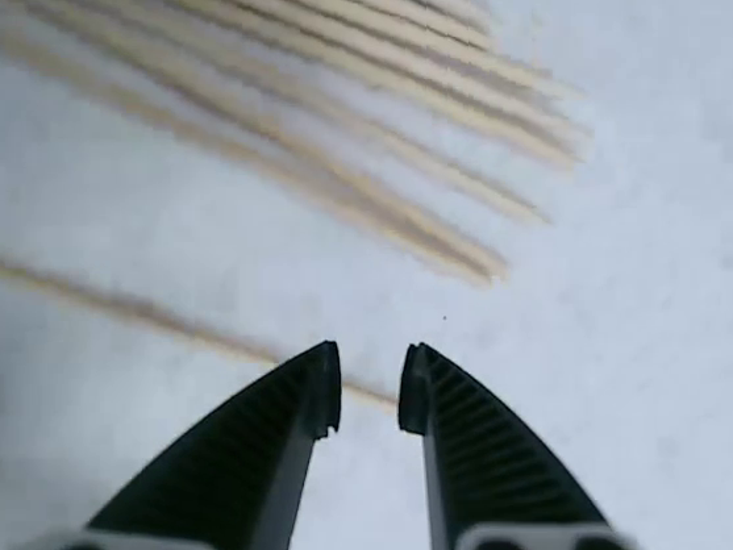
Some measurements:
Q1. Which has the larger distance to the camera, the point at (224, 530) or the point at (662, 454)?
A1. point at (662, 454)

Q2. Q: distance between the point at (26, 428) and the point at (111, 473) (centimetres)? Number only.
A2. 3.0

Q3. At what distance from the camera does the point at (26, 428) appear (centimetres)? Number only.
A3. 19.0

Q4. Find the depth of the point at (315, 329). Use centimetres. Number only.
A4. 19.8

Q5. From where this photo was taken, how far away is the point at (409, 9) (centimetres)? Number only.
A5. 18.6

